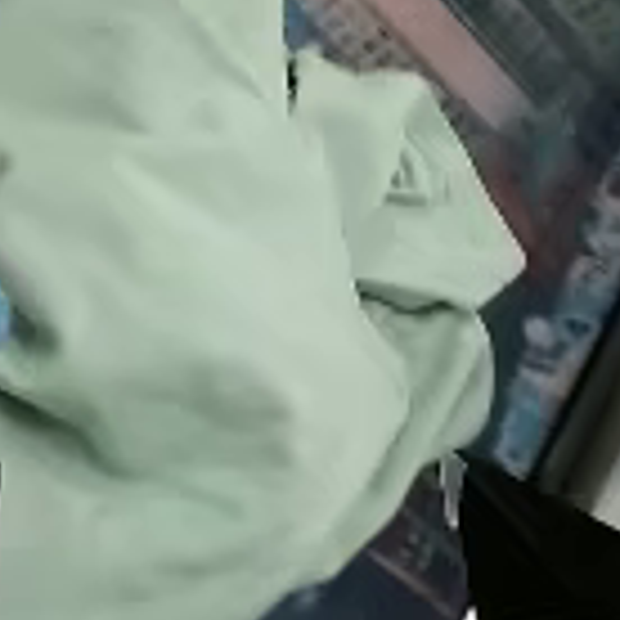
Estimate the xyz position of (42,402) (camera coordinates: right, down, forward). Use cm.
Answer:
(-9.4, 3.2, 37.4)

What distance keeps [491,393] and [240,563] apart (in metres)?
0.15

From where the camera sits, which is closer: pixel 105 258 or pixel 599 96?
pixel 105 258

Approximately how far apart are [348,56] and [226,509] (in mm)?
211

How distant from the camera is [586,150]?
563 millimetres

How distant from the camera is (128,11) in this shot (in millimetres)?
404

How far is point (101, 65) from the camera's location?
1.303ft

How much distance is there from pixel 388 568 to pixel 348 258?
0.14 meters

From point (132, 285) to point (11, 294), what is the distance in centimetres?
4.4

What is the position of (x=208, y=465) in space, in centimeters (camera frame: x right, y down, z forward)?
(-3.9, 6.1, 41.9)

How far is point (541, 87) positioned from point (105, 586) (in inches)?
12.87

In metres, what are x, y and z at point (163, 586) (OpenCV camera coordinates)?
(-0.055, 0.105, 0.405)

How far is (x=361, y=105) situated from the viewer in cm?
48.0

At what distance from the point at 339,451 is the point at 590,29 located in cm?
27.3

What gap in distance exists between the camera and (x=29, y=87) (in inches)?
15.41

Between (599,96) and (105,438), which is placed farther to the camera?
(599,96)

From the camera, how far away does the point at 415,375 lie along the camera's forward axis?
48.2 cm

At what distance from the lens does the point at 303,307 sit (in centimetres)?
43.9

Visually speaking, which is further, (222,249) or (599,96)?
(599,96)

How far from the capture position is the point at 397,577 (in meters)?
0.47

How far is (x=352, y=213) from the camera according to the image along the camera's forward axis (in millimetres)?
476
